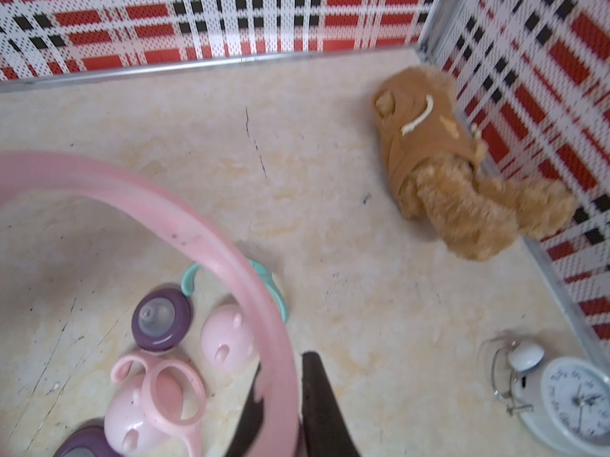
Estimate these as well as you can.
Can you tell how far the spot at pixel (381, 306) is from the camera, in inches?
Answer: It's roughly 14.6 in from the lens.
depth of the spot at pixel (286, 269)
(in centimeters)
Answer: About 37.6 cm from the camera.
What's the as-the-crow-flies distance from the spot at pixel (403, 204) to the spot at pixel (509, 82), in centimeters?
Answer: roughly 29.4 cm
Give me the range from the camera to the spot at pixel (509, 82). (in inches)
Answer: Close to 19.0 in.
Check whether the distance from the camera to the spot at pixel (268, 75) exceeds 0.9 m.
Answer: No.
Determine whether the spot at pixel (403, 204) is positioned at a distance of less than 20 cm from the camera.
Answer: No.
